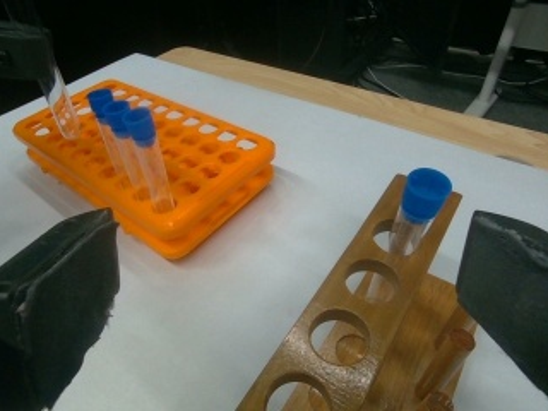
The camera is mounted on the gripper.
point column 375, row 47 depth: 1.89 meters
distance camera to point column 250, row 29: 1.53 meters
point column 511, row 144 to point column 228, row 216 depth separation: 0.11 meters
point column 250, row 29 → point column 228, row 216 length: 1.44 meters
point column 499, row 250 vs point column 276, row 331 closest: point column 499, row 250
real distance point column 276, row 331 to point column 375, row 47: 1.93 meters
